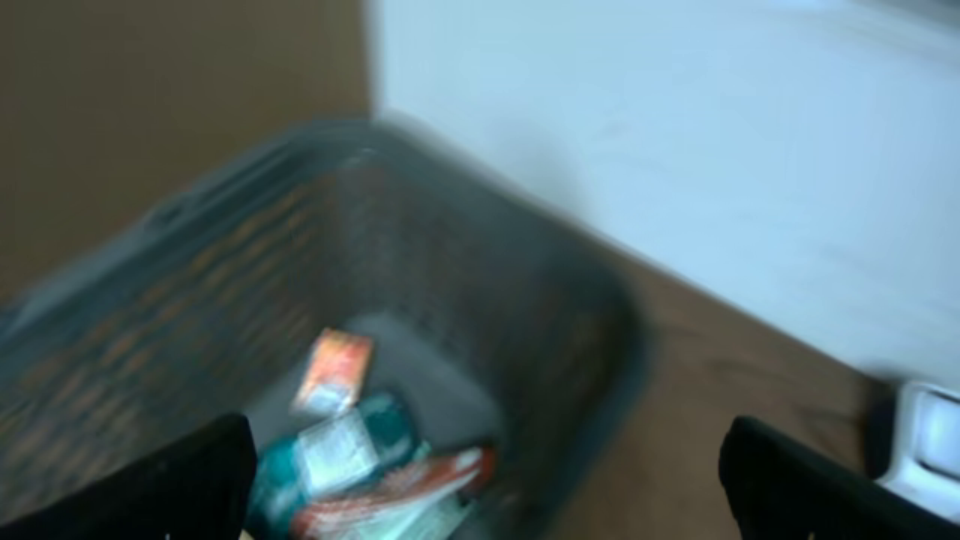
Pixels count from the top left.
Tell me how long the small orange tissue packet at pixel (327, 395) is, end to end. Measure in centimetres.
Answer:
Looks like 8.4 centimeters.
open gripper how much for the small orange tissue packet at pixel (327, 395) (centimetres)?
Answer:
Around 5.5 centimeters across.
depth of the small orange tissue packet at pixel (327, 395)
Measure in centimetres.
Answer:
Maybe 47.3 centimeters.
